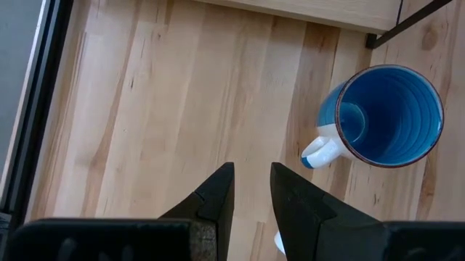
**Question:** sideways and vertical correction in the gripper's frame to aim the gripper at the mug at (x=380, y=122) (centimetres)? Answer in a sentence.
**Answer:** To center the mug at (x=380, y=122) on the tool axis, the gripper moves 15.2 cm to the right and 2.3 cm down.

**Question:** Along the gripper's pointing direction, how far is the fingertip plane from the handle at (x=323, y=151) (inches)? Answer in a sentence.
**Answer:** The remaining forward travel before the fingers are even with the handle at (x=323, y=151) is 4.0 in.

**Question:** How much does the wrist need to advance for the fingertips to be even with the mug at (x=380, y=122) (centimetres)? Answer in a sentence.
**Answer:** Counting only the direction the gripper points, the mug at (x=380, y=122) is ahead of the jaw tips by 15.3 cm.

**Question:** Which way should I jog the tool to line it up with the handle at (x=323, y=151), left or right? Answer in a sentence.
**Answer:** Aligning the TCP with the handle at (x=323, y=151) requires a shift to the right.

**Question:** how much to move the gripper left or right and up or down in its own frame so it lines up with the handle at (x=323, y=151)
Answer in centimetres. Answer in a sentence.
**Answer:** To line the gripper up with the handle at (x=323, y=151) in its own frame, it should move 7.2 cm to the right and 3.4 cm down.

